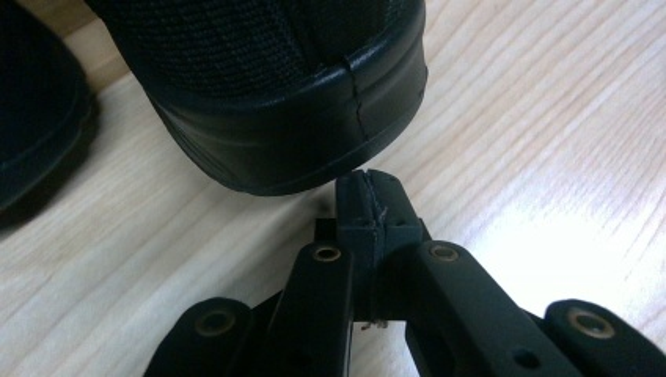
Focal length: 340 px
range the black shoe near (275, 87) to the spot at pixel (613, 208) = 12.5 centimeters.
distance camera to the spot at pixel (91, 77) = 13.5 centimeters.
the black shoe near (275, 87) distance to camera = 7.2 centimeters.
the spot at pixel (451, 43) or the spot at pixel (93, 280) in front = The spot at pixel (93, 280).
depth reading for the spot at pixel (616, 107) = 13.2 centimeters.
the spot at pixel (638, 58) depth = 13.9 centimeters.
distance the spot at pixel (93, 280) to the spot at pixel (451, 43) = 16.2 centimeters.
